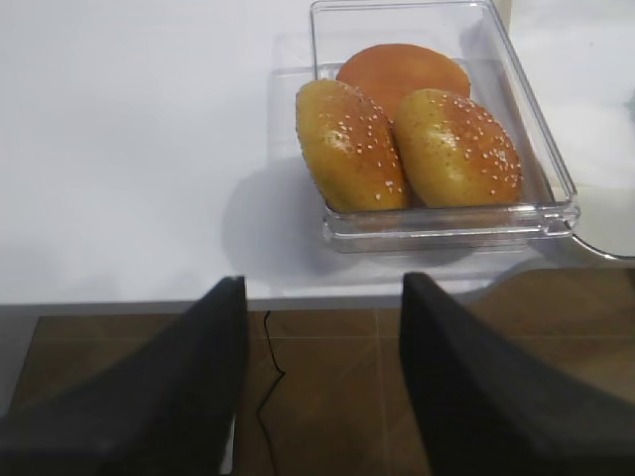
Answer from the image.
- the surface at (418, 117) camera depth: 262 millimeters.
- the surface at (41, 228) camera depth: 303 millimeters.
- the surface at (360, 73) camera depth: 343 millimeters.
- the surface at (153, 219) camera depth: 307 millimeters.
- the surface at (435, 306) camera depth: 98 millimeters.
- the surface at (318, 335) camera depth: 1092 millimeters.
